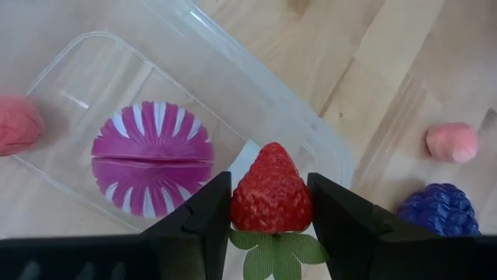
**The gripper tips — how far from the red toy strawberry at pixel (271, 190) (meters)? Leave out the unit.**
0.023

